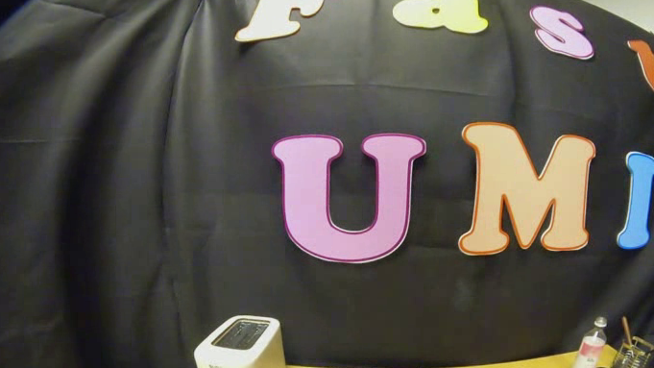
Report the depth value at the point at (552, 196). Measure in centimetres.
54.3 cm from the camera.
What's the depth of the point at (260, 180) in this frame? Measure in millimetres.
Looks like 665 mm.
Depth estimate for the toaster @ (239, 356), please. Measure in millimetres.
431 mm.
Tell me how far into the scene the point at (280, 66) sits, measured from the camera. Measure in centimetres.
About 68.5 cm from the camera.
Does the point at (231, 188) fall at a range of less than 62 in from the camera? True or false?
true
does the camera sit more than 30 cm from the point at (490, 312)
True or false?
true
